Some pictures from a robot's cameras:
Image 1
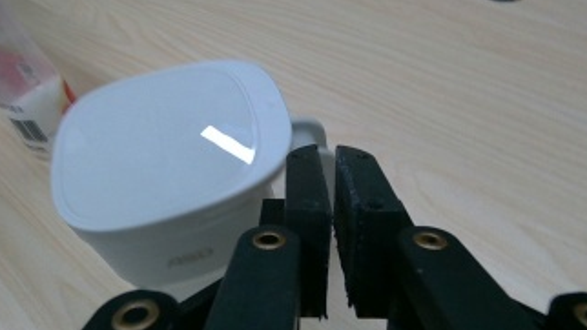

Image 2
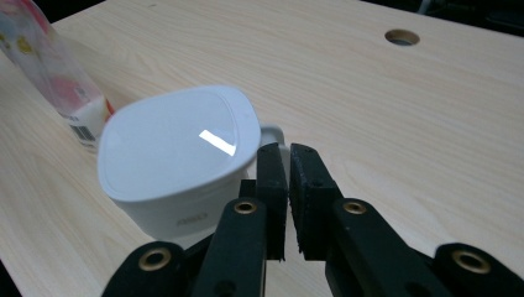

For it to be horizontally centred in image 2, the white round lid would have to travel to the right.
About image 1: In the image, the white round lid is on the left.
